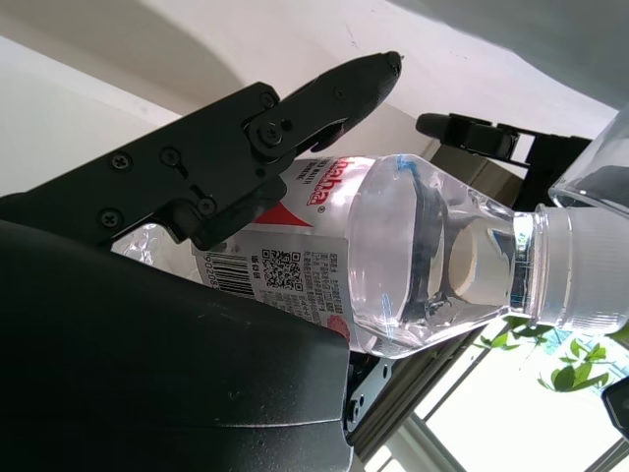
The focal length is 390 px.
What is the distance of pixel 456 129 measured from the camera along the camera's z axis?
0.971ft

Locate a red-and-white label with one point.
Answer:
(294, 246)

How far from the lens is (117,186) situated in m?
0.073

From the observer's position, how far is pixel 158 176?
7.7cm

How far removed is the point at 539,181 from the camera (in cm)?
25.7
